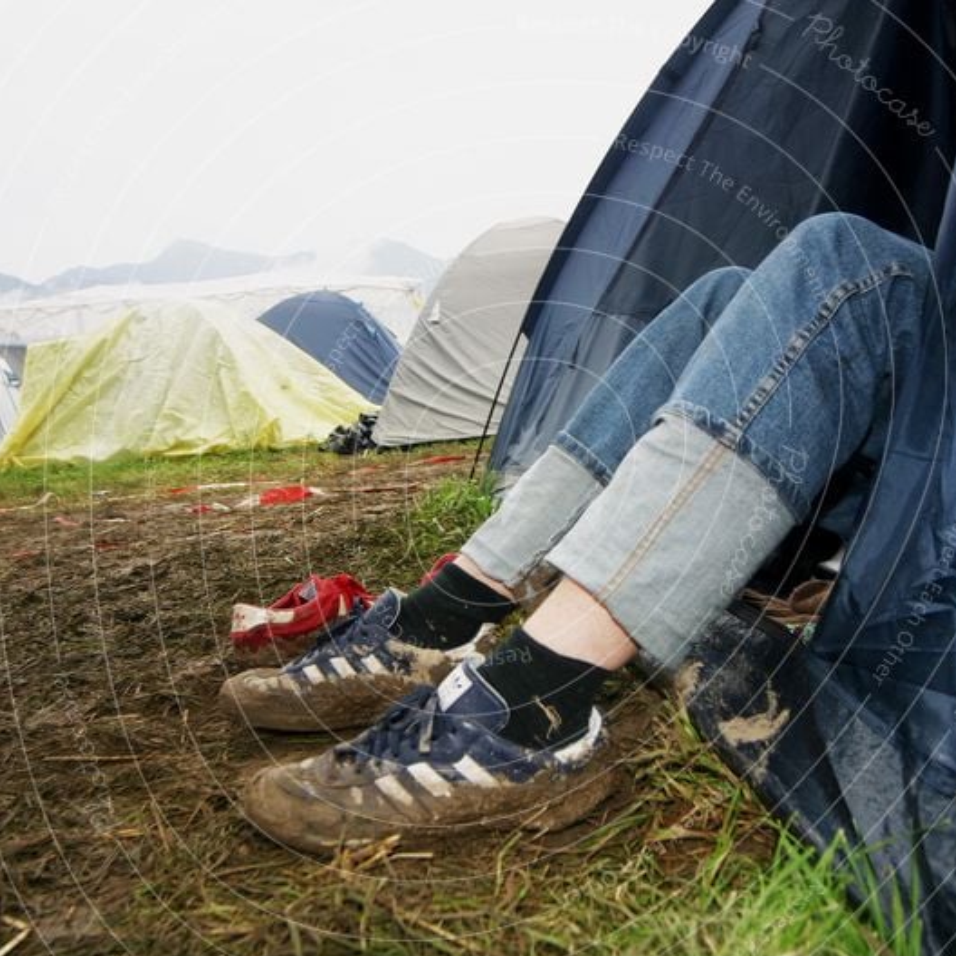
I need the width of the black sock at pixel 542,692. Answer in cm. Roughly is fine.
About 8 centimeters, judging by the image.

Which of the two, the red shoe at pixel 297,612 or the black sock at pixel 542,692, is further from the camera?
The red shoe is deeper.

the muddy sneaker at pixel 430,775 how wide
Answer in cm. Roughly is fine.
My estimate is 10 centimeters.

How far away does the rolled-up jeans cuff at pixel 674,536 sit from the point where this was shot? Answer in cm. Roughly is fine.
61 centimeters, roughly.

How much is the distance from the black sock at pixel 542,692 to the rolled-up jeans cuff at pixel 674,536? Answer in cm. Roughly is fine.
approx 14 centimeters

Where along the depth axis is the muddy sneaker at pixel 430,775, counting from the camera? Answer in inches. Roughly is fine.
25 inches from the camera.

